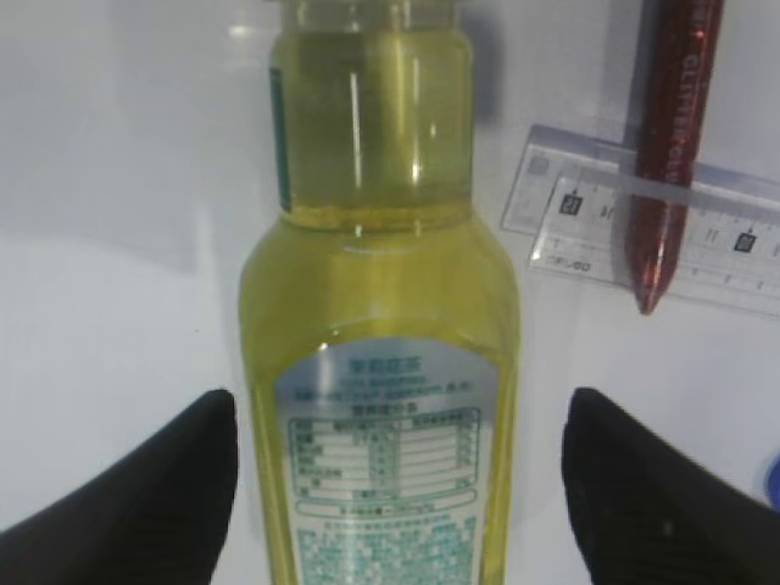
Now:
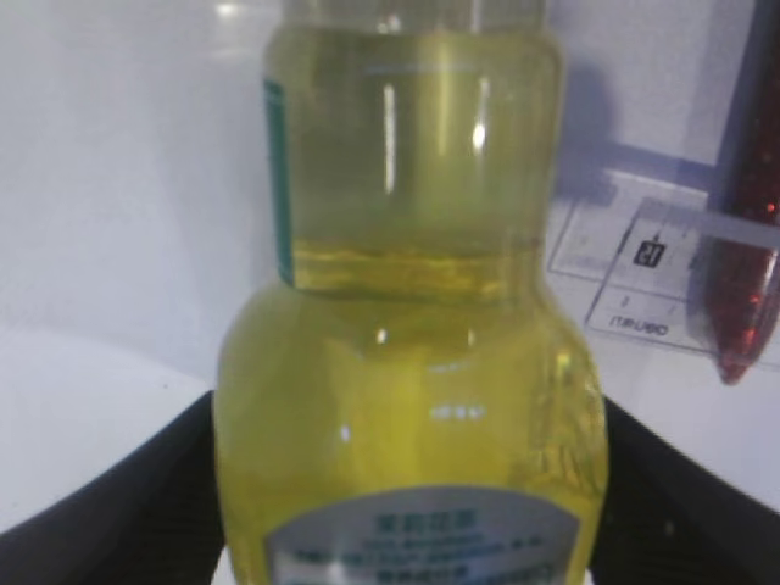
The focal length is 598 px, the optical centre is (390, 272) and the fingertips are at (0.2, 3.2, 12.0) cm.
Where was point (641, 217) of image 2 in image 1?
[563, 176]
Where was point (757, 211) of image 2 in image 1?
[652, 173]
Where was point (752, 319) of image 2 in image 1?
[657, 257]
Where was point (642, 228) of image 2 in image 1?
[567, 188]
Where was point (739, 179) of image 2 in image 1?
[639, 151]
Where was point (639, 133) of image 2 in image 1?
[562, 119]
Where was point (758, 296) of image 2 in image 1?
[660, 239]
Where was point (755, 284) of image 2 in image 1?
[656, 229]
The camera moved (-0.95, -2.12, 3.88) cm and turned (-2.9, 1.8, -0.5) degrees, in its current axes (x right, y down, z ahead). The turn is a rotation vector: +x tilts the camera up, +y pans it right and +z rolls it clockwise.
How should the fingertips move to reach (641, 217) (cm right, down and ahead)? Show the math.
Same point in image 1: (563, 176)
Lens distortion: small
With the camera's turn undone = (563, 176) rotated by (2.9, -1.8, 0.5) degrees = (545, 147)
Parallax in x = 545 - 641 = -96 px
Pixels from centre = 545 - 390 = 155 px
Depth = (focal length * move right - pixels from centre * move ahead) / parallax = (598 * (-0.95) - 155 * 3.88) / (-96) = (-568.1 - 601.4) / (-96) = -1169.5 / (-96) = 12.2 cm
Right of the camera = (x - centre x) * depth / focal length = (641 - 390) * 12.2 / 598 = 5.1 cm
Down from the camera = (y - centre y) * depth / focal length = (217 - 272) * 12.2 / 598 = -1.1 cm
Offset = (right, down, depth) - fingertips = (5.1, -1.1, 12.2) - (0.2, 3.2, 12.0) = (4.9, -4.3, 0.2) cm
Between the fingers? no
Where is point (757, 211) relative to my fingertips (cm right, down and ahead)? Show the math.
Same point in image 1: (652, 173)
Lens distortion: small
With the camera's turn undone = (652, 173) rotated by (2.9, -1.8, 0.5) degrees = (633, 145)
Parallax in x = 633 - 757 = -124 px
Pixels from centre = 633 - 390 = 243 px
Depth = (focal length * move right - pixels from centre * move ahead) / parallax = (598 * (-0.95) - 243 * 3.88) / (-124) = (-568.1 - 942.84) / (-124) = -1510.94 / (-124) = 12.2 cm
Right of the camera = (x - centre x) * depth / focal length = (757 - 390) * 12.2 / 598 = 7.5 cm
Down from the camera = (y - centre y) * depth / focal length = (211 - 272) * 12.2 / 598 = -1.2 cm
Offset = (right, down, depth) - fingertips = (7.5, -1.2, 12.2) - (0.2, 3.2, 12.0) = (7.3, -4.4, 0.2) cm
Between the fingers? no
